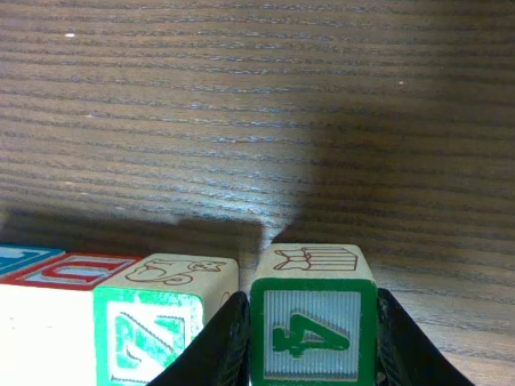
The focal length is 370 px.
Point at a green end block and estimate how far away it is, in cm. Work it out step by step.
Location: (312, 314)
Opposite edges: (253, 334), (375, 336)
Size in the image = √((375 − 253)² + (336 − 334)²) = 122 px
Actual size ≈ 2.7 cm
Depth = focal length × actual size / size in the image = 370 × 2.7 / 122 = 8.2 cm
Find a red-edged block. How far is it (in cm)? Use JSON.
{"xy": [78, 270], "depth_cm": 11.0}
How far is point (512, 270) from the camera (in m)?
0.111
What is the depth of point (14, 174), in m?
0.127
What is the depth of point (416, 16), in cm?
10.6
